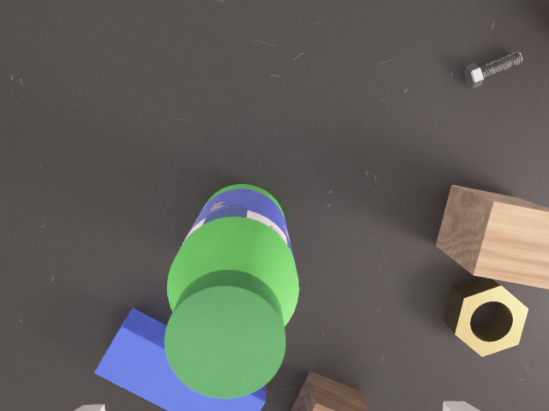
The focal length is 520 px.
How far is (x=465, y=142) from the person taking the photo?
0.251 meters

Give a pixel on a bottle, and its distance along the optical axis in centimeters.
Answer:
[232, 294], 12.6 centimeters

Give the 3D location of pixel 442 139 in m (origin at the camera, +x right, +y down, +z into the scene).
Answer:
(0.081, -0.032, 0.251)

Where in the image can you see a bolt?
(490, 68)

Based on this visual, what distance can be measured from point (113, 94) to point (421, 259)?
0.170 m

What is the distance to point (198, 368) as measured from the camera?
0.426 feet

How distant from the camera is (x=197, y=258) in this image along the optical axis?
0.152 meters

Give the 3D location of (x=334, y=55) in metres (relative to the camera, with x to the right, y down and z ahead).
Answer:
(0.028, -0.070, 0.242)

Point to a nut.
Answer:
(496, 329)

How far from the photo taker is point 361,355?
0.270 metres

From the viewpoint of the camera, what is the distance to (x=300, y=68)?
0.243 meters

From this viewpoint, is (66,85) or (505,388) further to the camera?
(505,388)

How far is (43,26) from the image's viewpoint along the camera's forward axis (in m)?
0.236

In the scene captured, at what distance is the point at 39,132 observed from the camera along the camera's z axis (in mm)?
245

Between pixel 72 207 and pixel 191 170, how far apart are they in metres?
0.061

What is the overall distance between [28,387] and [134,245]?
0.095 metres

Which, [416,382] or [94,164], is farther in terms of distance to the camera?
[416,382]

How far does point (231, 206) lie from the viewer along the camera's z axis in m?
0.194

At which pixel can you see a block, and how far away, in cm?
(153, 374), 24.4 cm

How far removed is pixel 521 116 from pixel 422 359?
13.2 centimetres
